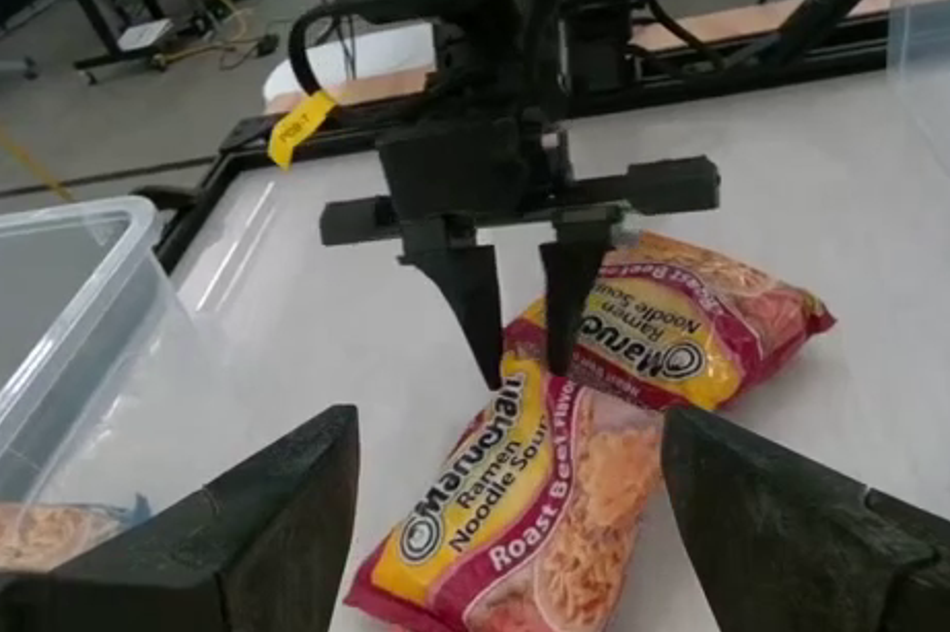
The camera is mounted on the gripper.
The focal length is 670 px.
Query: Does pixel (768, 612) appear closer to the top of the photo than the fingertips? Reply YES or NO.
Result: NO.
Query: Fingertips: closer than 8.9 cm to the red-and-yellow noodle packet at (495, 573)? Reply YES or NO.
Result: NO.
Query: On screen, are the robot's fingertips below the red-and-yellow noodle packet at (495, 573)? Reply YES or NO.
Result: NO.
